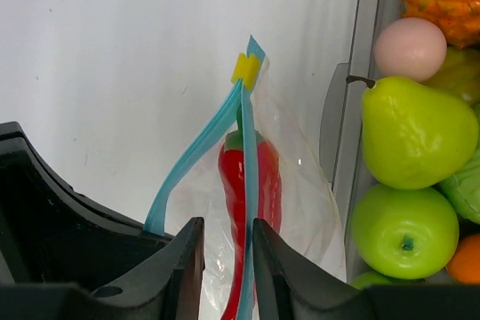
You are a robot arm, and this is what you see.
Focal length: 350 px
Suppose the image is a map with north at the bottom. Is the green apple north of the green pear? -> yes
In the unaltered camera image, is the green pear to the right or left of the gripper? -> right
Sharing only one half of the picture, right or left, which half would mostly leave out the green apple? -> left
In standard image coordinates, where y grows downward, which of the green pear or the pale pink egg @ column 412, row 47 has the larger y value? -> the green pear
